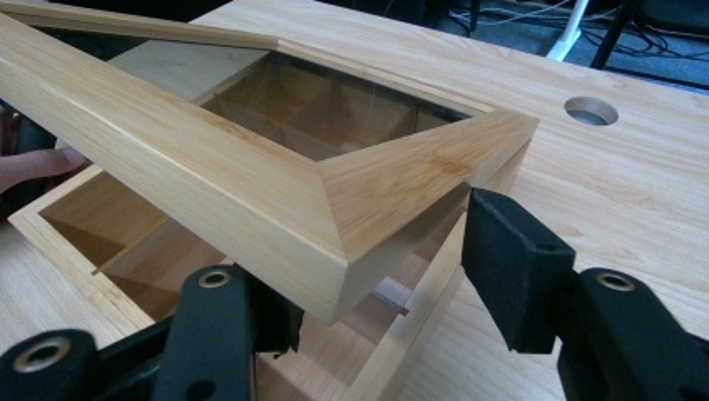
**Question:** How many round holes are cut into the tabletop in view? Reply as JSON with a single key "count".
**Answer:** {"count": 1}

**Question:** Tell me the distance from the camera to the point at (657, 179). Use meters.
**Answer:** 0.305

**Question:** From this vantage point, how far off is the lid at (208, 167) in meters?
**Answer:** 0.075

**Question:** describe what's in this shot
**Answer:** Two black gripper fingers are next to a compartmented wooden box with its clear-paneled, wood-framed lid raised, on a light wood-grain table.

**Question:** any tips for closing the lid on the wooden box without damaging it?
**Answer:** Lower it slowly by its wooden frame, keeping pressure off the clear panel and the gripper fingers out of the gap.

